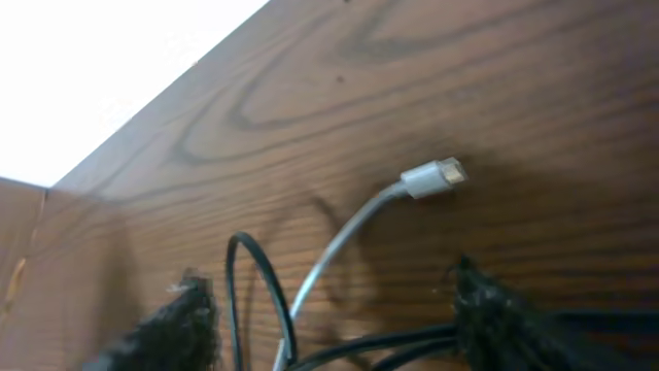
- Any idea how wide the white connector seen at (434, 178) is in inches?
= 0.5
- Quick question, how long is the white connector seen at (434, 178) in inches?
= 1.0
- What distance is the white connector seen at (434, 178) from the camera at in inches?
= 5.4
